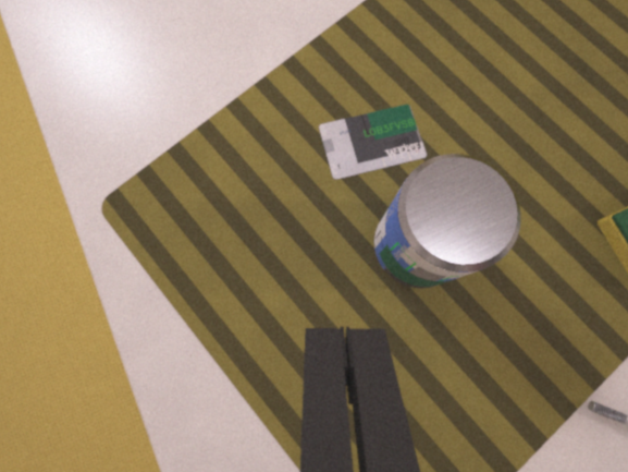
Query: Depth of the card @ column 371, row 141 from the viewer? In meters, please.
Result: The depth is 0.380 meters.
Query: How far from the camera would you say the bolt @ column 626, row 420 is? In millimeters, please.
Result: It's roughly 322 millimeters from the lens.
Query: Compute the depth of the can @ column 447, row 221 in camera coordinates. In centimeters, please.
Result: Approximately 25.2 centimeters.
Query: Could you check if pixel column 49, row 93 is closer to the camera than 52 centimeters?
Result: Yep.
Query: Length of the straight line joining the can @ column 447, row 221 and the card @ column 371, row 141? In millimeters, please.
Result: Roughly 152 millimeters.
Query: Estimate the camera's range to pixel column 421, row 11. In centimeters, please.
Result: Estimated at 41.0 centimeters.
